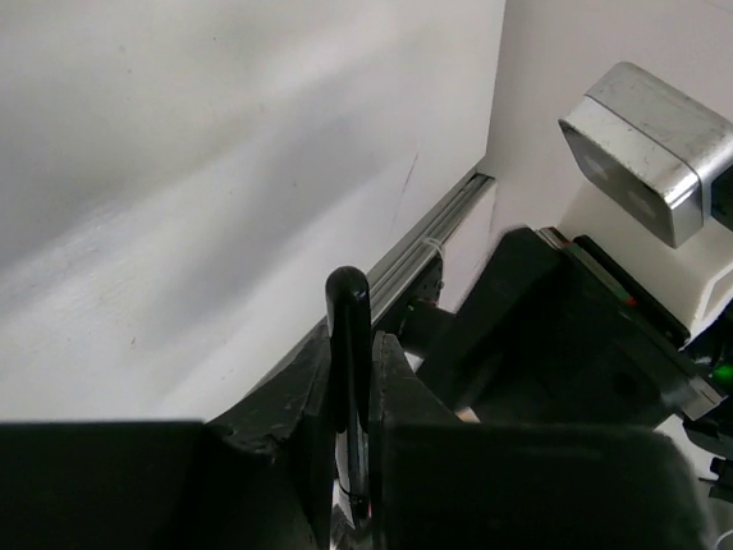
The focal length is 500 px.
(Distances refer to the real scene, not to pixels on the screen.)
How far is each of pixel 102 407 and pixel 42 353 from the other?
0.169ft

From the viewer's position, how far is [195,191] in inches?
10.77

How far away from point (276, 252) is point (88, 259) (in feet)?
0.458

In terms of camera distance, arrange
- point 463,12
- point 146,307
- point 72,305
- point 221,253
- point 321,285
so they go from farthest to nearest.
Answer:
point 463,12
point 321,285
point 221,253
point 146,307
point 72,305

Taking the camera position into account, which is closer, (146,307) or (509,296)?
(509,296)

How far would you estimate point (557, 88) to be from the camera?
65.2cm

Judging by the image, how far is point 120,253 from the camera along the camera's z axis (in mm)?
245

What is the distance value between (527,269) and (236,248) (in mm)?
198

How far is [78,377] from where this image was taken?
0.805ft

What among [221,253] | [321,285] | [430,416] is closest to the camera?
[430,416]

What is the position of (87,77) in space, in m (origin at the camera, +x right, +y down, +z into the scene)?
(-0.113, -0.080, 0.206)

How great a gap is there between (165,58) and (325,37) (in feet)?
0.415

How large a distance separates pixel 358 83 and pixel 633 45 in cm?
39.8

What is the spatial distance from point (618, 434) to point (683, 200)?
12.1 centimetres

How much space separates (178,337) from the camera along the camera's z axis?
296 mm

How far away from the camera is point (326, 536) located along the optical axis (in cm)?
8.9

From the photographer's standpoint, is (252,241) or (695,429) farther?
(252,241)

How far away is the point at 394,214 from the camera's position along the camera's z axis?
0.504m

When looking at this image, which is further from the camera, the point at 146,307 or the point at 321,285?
the point at 321,285

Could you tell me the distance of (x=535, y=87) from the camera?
2.184 feet

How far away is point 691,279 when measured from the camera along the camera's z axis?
0.532ft

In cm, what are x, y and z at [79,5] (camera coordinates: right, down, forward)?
(-11.0, -10.3, 19.5)

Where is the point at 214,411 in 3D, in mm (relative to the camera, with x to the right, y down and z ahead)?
(-106, 95, 349)
